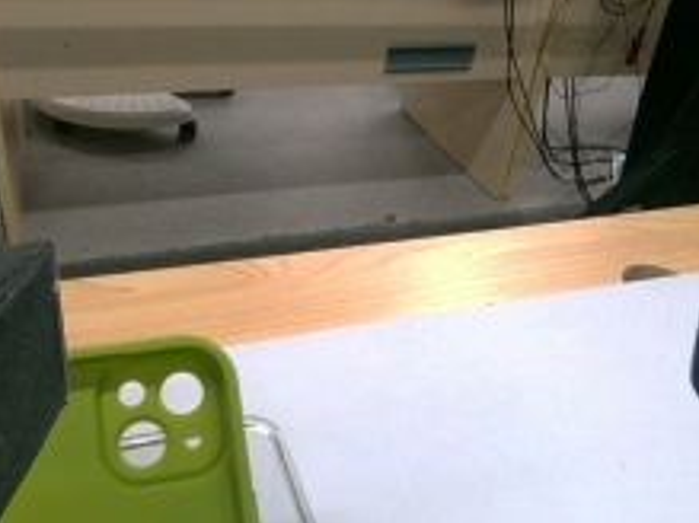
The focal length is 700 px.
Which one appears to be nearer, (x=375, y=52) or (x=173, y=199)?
(x=375, y=52)

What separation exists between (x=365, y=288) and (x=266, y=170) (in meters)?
1.413

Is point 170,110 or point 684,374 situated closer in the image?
point 684,374

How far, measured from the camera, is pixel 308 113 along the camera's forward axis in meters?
2.131

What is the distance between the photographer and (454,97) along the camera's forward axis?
1.927 metres

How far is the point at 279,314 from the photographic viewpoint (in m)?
0.398

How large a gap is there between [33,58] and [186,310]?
1040 millimetres

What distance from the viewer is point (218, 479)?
0.648 feet

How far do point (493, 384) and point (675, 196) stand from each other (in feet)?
4.334

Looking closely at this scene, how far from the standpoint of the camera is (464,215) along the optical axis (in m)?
1.733

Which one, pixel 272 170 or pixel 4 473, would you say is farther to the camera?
pixel 272 170

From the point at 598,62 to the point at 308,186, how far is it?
0.758m

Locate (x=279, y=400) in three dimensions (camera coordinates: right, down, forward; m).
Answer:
(-0.033, 0.063, 0.319)

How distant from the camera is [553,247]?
1.625 ft

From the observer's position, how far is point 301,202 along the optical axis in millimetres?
1690

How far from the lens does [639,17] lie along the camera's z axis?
1.618 metres

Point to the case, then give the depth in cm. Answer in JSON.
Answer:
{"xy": [138, 515], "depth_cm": 18.9}

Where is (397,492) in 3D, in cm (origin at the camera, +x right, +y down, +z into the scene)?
(1.9, 9.4, 28.7)
